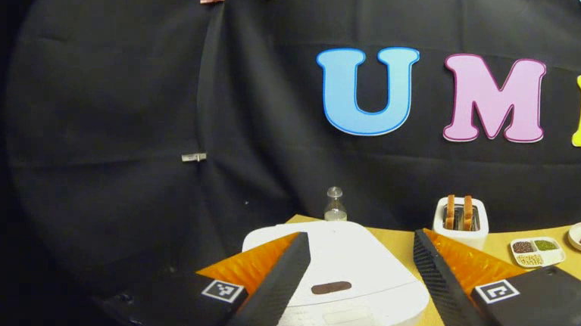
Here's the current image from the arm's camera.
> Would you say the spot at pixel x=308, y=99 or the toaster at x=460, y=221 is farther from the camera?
The spot at pixel x=308, y=99
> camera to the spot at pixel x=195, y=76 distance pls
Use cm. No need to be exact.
About 89 cm
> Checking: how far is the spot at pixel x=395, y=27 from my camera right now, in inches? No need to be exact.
About 23 in
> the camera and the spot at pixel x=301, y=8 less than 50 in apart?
Yes
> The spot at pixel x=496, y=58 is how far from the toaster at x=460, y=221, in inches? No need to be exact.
About 22 in
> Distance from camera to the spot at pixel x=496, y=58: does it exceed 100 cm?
No
